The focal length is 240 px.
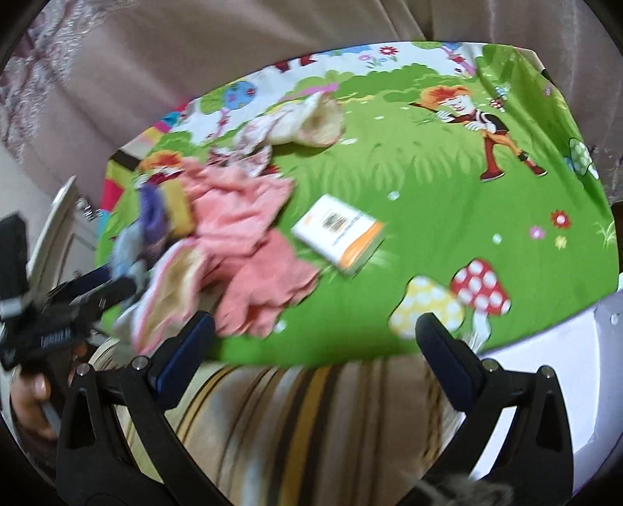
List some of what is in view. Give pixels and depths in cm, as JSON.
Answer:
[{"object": "cartoon sheet", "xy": [447, 194], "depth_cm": 22.9}, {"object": "tissue pack", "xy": [338, 237], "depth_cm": 21.3}, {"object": "pink cloth", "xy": [249, 233], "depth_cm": 24.5}, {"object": "striped cushion", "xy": [311, 420], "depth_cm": 11.8}]

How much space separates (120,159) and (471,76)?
78.0 centimetres

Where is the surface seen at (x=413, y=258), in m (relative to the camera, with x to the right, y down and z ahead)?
(0.091, 0.014, 0.208)

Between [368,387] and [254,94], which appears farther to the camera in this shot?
[254,94]

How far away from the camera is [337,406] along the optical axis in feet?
0.405

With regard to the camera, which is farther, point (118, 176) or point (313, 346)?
point (118, 176)

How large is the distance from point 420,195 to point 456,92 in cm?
28.3

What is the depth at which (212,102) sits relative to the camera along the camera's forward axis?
1.796 ft

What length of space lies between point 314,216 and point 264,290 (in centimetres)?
8.5

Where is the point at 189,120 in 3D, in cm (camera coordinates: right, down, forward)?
(-35.7, -35.0, 55.5)

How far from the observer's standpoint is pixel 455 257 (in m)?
0.194

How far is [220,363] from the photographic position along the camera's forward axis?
205 mm

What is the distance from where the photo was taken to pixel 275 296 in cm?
20.7

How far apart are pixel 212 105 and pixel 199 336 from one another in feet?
2.189

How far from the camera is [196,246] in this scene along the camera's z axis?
184 mm

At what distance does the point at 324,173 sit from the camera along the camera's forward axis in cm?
30.2

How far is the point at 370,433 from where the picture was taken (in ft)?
0.340
